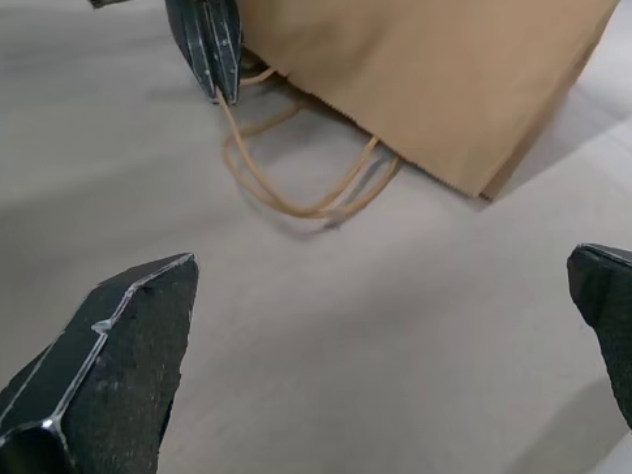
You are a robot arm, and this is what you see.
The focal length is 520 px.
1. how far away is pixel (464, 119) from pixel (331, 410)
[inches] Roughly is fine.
6
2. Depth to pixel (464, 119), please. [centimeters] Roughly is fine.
25
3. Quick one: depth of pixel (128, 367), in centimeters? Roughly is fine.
7
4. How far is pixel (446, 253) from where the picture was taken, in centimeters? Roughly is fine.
23
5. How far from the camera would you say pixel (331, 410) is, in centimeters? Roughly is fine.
18
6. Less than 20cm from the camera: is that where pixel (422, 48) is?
No.
